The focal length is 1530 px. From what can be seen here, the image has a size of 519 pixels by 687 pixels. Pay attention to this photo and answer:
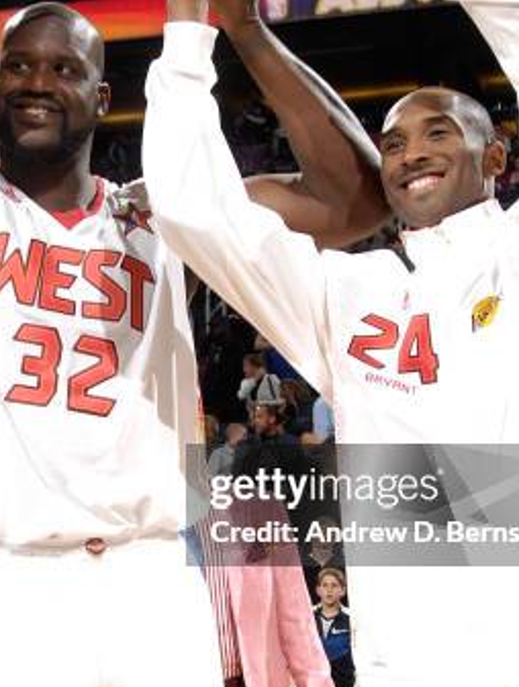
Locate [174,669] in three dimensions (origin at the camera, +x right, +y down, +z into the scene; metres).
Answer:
(-0.14, 0.56, 2.63)

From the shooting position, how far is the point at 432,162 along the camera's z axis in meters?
2.78

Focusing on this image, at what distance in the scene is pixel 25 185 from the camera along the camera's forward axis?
9.67 ft

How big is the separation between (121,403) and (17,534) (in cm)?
30

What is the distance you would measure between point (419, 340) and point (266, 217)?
1.14 ft

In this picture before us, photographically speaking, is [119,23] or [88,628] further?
[119,23]

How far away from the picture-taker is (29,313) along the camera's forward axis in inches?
107

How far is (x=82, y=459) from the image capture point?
265 cm

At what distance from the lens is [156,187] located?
260 cm

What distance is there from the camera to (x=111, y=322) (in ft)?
9.13

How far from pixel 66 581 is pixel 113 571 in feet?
0.27

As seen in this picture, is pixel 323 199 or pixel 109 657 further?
pixel 323 199

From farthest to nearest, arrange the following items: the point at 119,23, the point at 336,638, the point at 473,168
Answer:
the point at 119,23
the point at 336,638
the point at 473,168

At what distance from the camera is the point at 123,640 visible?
259 centimetres

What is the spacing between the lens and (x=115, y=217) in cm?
295

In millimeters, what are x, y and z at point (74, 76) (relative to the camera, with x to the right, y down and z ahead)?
(-357, -515, 2939)

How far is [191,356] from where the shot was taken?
2.91 m

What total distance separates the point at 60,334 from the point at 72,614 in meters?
0.49

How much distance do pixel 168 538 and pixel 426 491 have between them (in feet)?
1.59

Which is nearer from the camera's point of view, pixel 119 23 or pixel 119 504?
pixel 119 504

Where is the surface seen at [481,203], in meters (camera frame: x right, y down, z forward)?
(0.40, -0.25, 2.76)

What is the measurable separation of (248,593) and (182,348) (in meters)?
1.52

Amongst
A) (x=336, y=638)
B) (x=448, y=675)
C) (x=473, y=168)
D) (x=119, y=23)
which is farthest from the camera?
(x=119, y=23)
